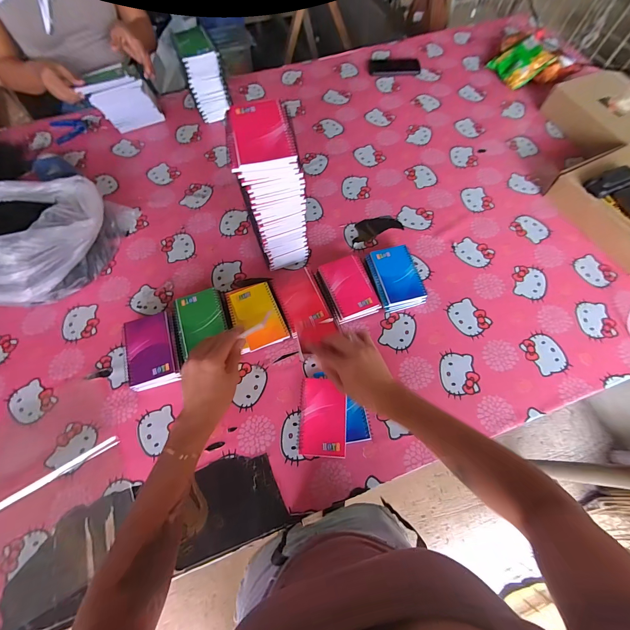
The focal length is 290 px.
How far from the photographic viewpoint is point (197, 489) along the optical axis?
50.6 cm

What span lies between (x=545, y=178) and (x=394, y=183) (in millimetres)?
390

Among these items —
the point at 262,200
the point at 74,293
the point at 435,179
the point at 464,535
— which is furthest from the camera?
the point at 464,535

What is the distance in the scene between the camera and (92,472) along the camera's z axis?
51.6 centimetres

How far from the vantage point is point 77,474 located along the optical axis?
0.521 meters

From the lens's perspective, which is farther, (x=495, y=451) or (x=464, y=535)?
(x=464, y=535)

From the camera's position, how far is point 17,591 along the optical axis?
0.455m

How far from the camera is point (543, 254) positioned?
27.24 inches

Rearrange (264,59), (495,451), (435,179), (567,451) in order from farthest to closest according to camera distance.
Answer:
(264,59) → (567,451) → (435,179) → (495,451)

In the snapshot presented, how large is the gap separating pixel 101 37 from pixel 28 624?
1.385 metres

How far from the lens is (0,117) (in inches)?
69.07

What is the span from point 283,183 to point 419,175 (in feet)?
1.645

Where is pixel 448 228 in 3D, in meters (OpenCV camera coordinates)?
(0.328, -0.213, 0.724)

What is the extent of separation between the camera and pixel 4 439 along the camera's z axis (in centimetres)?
54.2

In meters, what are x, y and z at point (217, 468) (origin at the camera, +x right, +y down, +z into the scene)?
(-0.171, 0.269, 0.516)

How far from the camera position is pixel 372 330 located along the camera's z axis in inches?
24.11

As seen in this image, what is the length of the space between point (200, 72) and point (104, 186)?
402 mm

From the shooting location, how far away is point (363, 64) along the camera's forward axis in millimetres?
1025

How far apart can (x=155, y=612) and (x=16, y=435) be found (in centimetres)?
45.4

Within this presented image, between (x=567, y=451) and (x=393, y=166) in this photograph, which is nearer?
(x=393, y=166)

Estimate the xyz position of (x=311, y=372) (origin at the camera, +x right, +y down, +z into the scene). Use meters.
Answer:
(-0.007, 0.113, 0.579)

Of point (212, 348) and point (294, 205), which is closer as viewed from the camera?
point (212, 348)

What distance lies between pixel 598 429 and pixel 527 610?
63.66 inches
